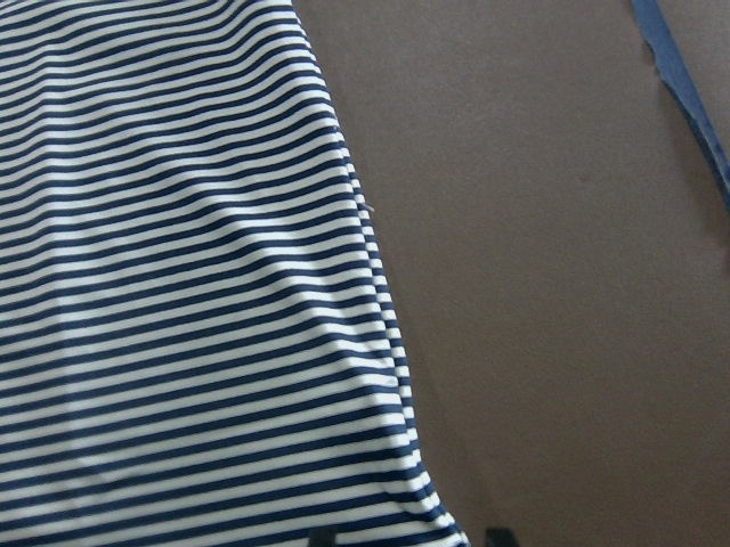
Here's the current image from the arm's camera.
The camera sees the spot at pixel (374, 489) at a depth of 16.0 centimeters.
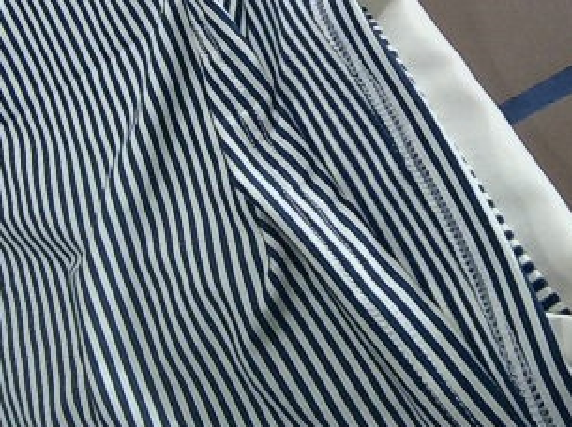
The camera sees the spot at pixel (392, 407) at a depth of 32.4 centimeters.
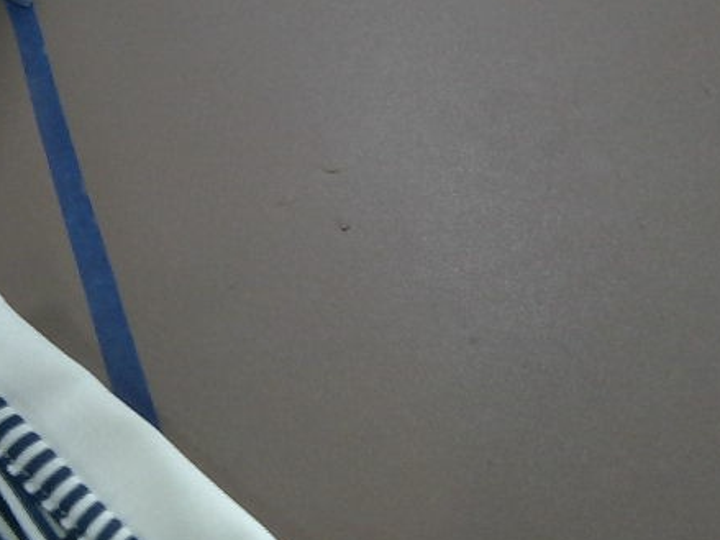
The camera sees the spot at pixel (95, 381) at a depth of 19.1 centimeters.
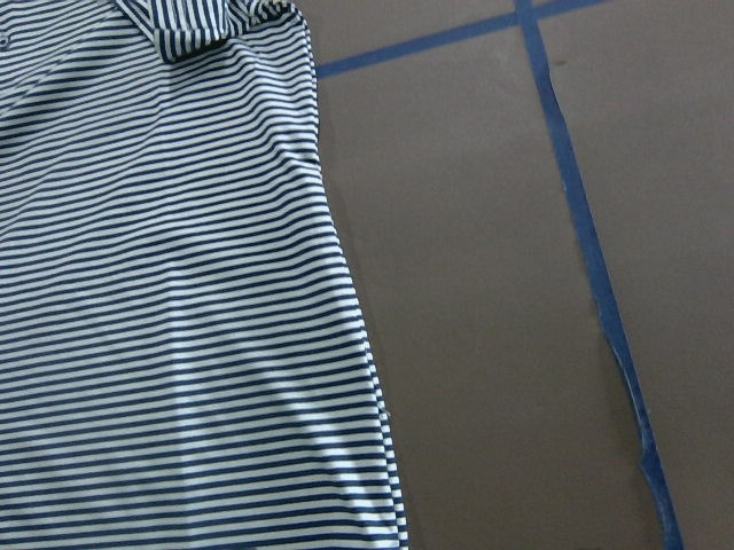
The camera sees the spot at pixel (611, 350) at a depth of 26.2 centimeters.
